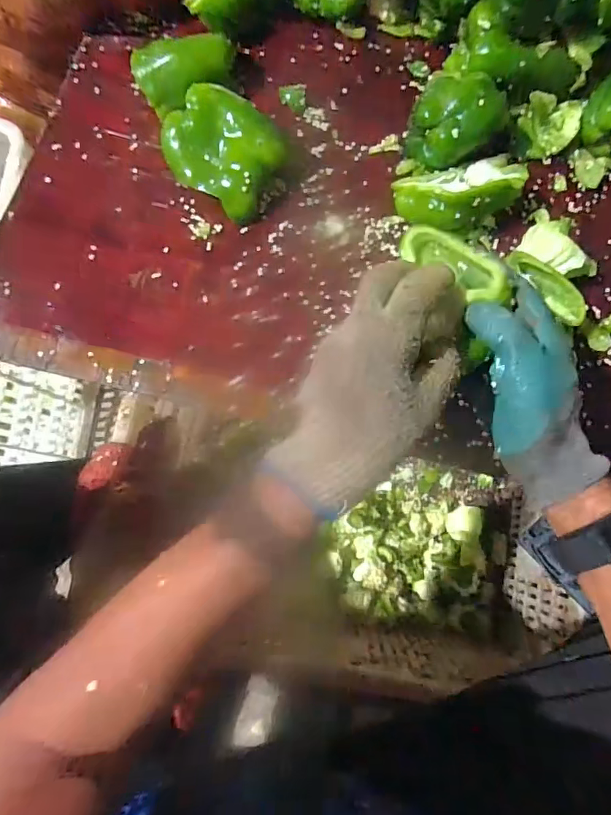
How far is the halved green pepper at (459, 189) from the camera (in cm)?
44.6
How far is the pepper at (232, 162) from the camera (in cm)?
45.6
